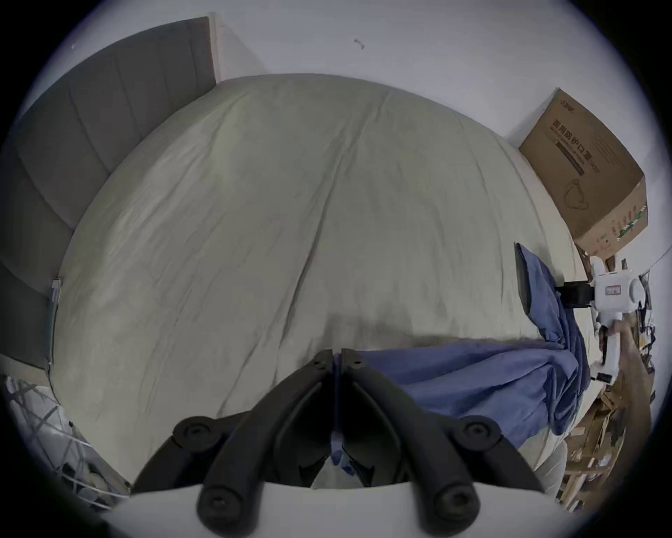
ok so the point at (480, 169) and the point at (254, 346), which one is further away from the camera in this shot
point at (480, 169)
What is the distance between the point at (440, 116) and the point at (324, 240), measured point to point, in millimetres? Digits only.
635
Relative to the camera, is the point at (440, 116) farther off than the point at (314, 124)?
Yes
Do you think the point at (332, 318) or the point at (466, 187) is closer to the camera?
point at (332, 318)
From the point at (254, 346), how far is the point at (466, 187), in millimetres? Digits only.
390
